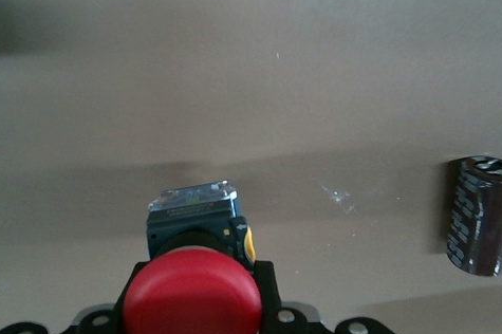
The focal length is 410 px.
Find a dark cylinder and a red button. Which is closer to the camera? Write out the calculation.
Dark cylinder: pixel (488, 184), depth ≈ 20.7 cm
Red button: pixel (192, 308), depth ≈ 11.7 cm
Comparison: 11.7 < 20.7
Answer: red button
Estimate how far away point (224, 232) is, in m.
0.15
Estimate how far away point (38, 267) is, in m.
0.23
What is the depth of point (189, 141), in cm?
21.0
